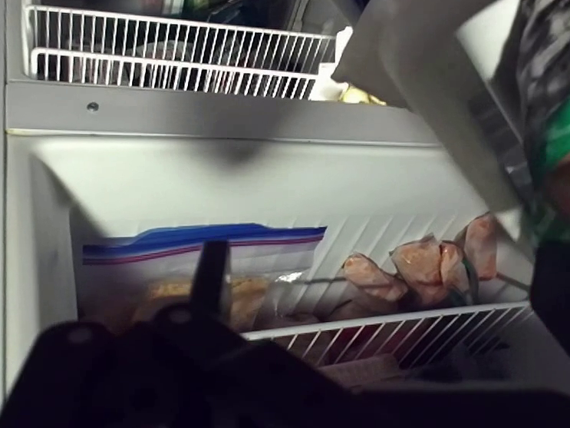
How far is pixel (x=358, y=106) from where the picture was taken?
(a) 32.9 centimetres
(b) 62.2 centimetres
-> (b) 62.2 centimetres
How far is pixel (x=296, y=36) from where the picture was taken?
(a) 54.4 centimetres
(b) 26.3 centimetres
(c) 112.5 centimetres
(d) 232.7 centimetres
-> (c) 112.5 centimetres
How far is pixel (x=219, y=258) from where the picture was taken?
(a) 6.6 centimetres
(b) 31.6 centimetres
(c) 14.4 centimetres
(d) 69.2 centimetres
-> (c) 14.4 centimetres
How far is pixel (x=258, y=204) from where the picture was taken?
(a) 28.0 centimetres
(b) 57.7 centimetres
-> (b) 57.7 centimetres
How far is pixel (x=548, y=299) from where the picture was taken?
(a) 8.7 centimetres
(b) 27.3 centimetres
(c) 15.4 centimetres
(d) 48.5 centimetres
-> (c) 15.4 centimetres
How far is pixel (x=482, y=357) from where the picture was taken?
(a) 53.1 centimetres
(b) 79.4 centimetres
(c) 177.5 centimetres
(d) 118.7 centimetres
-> (b) 79.4 centimetres
